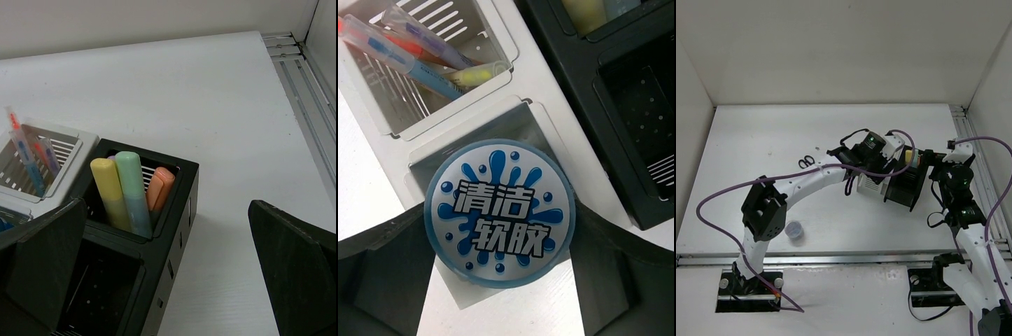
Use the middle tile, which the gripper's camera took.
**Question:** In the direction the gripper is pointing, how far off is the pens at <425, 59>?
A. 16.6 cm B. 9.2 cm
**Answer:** B

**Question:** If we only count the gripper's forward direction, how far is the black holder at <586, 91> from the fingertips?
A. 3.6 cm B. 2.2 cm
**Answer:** A

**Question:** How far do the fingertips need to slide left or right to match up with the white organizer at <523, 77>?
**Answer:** 1.0 cm right

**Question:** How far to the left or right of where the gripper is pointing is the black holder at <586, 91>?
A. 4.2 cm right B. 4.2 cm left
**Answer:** A

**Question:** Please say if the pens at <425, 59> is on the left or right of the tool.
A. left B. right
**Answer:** A

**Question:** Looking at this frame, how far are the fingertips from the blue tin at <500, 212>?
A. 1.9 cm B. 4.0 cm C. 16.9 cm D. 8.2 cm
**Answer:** B

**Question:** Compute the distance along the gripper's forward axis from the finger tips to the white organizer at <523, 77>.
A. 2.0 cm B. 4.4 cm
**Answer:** B

